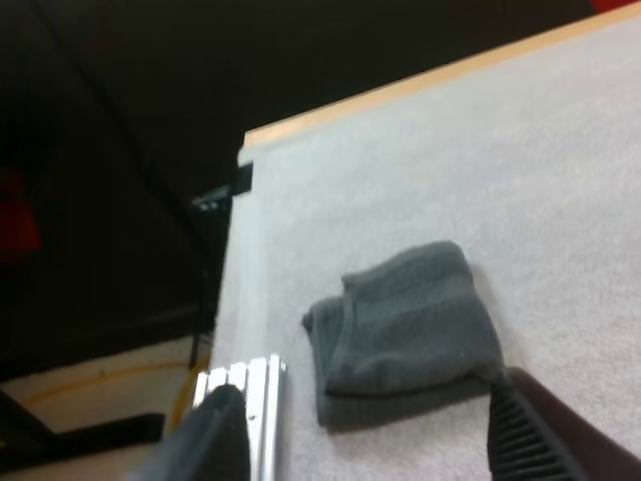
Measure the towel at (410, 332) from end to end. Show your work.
True size ≈ 15.1 cm
Edges: (314, 363), (484, 309)
Size in pixels = √((484 - 314)² + (363 - 309)²) = 178 px
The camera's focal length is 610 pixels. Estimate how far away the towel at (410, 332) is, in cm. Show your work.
Depth = focal length · true size / size in pixels = 610 · 15.1 / 178 = 51.7 cm
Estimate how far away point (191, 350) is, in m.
1.693
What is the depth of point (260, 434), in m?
0.498
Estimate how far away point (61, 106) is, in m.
1.192
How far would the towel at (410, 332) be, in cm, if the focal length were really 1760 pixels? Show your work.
Depth = focal length · true size / size in pixels = 1760 · 15.1 / 178 = 149.3 cm
